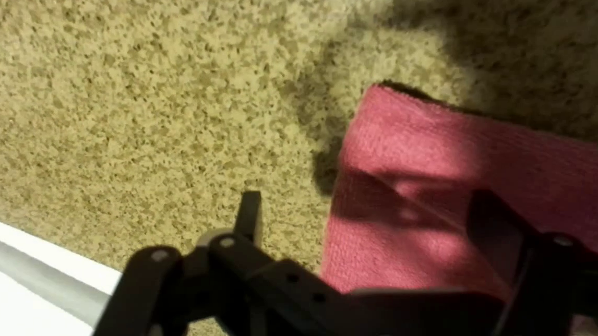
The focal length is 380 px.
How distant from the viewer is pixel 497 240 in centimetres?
14.0

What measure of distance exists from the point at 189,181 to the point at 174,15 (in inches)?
4.13

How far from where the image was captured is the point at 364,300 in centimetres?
9.1

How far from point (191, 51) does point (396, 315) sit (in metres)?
0.168

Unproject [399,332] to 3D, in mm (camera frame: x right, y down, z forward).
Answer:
(19, 31, 73)

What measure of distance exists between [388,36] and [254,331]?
0.427 feet

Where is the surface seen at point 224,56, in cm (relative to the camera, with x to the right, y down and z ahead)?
(-3.8, -5.8, 19.6)

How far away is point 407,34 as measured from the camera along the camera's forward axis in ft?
0.535

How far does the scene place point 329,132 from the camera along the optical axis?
20.0 cm

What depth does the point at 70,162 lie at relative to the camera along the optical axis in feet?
0.928

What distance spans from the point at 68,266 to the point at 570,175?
39.2cm

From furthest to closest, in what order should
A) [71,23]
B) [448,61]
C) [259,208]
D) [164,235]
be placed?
[164,235]
[71,23]
[448,61]
[259,208]

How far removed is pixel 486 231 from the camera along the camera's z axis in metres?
0.147

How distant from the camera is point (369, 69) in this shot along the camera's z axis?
0.176 meters

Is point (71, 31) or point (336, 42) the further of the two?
point (71, 31)

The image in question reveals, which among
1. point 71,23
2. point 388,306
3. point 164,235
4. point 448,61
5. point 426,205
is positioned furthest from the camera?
point 164,235

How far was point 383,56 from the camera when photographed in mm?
171

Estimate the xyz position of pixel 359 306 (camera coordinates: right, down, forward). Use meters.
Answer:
(0.012, 0.029, 0.080)

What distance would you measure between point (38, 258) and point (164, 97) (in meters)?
0.255

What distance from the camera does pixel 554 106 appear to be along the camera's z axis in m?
0.159

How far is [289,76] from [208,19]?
1.94 inches

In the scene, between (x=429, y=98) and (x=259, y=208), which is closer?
(x=259, y=208)

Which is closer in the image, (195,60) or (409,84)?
(409,84)
